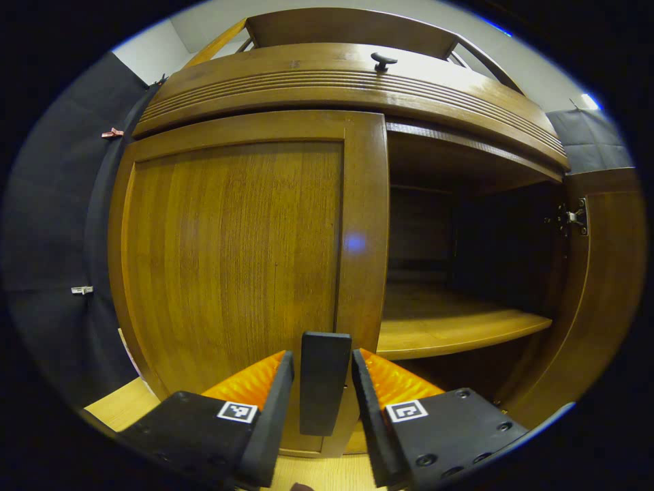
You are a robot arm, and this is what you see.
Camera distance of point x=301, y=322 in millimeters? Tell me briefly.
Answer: Somewhere near 155 millimetres.
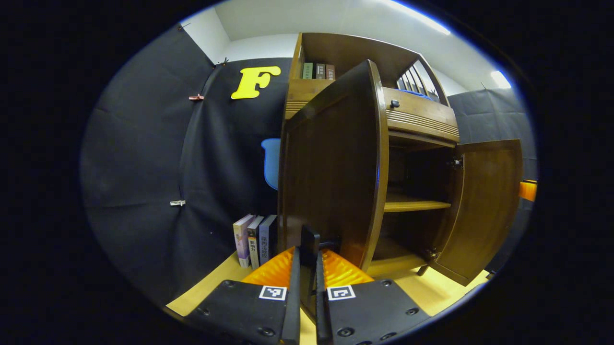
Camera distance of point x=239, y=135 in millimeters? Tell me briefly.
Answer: Somewhere near 780 millimetres.
